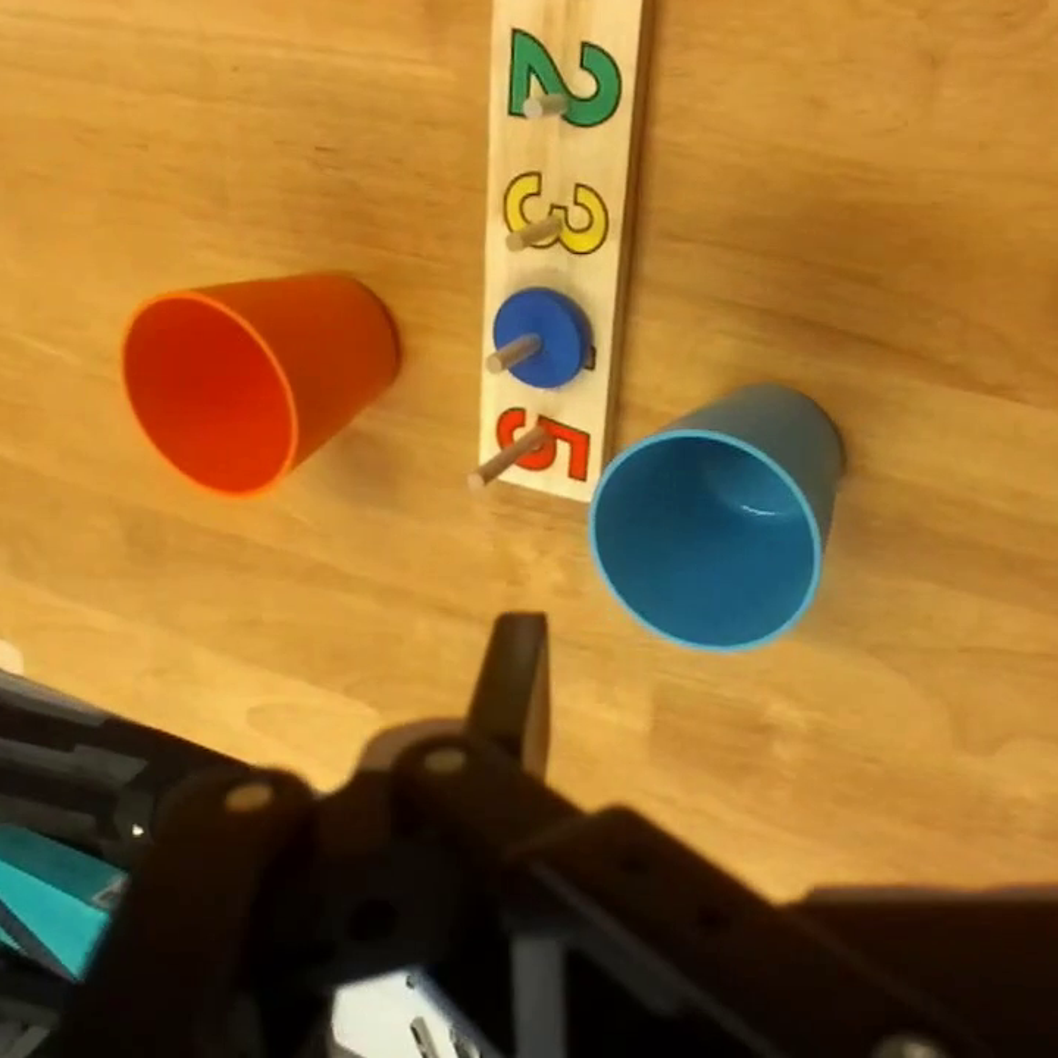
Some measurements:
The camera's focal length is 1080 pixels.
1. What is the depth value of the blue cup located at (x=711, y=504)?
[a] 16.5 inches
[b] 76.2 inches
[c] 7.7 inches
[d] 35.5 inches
[a]
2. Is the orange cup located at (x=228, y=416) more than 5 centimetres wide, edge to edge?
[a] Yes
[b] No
[a]
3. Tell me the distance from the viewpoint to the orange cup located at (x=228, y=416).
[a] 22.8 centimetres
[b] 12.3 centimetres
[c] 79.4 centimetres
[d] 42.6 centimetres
[d]
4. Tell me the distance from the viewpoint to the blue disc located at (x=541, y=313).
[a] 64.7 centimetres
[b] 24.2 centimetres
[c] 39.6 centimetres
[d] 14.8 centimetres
[c]
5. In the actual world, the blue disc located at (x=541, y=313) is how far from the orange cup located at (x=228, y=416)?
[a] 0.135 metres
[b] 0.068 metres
[a]
